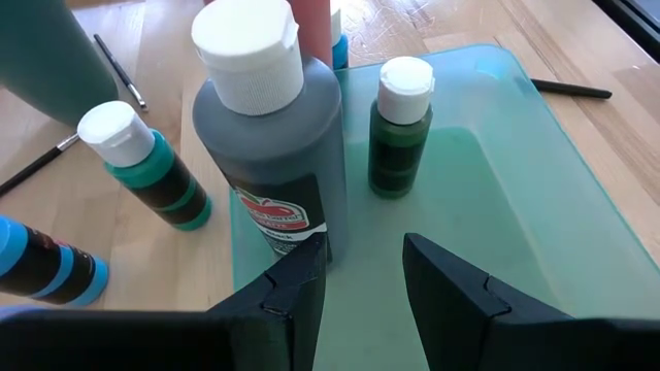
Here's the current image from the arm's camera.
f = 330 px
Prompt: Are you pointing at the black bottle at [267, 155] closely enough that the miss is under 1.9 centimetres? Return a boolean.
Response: False

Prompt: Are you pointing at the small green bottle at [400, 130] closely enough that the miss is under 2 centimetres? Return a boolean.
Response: False

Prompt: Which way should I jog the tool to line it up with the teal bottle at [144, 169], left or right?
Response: left

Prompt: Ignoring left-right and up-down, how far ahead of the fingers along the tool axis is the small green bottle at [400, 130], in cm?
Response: 8.1

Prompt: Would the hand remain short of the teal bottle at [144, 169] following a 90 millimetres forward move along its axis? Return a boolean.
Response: False

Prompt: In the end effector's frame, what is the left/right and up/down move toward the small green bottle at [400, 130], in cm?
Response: right by 2.6 / up by 2.4

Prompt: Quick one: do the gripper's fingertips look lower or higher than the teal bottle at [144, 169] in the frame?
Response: Lower

